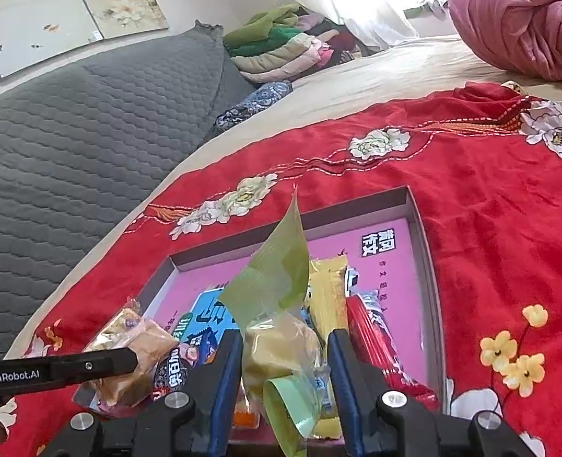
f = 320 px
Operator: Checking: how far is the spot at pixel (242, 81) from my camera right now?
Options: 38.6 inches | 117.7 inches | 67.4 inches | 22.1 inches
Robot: 67.4 inches
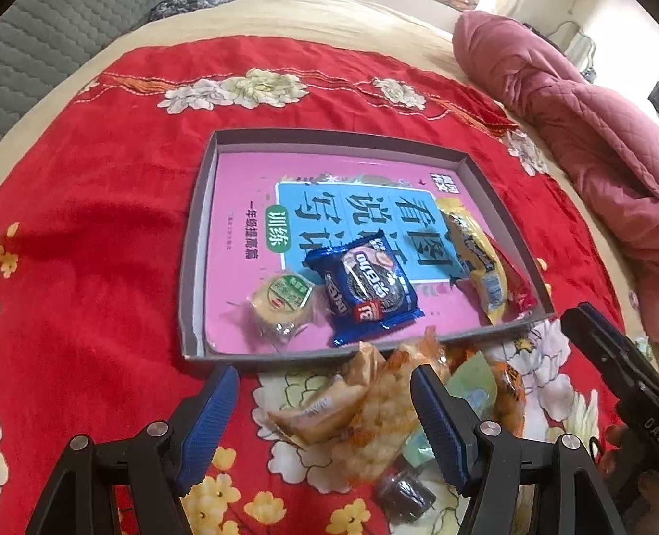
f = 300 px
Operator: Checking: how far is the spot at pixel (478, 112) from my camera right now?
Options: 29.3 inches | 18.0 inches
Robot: 18.0 inches
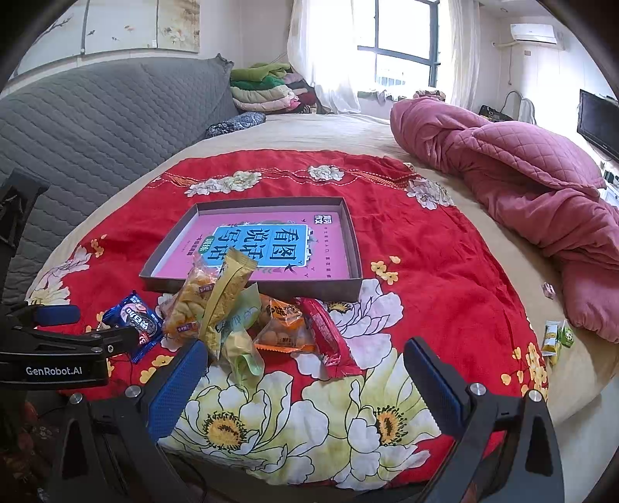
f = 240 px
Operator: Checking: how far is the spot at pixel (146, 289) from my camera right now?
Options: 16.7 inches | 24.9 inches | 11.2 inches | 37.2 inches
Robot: 11.2 inches
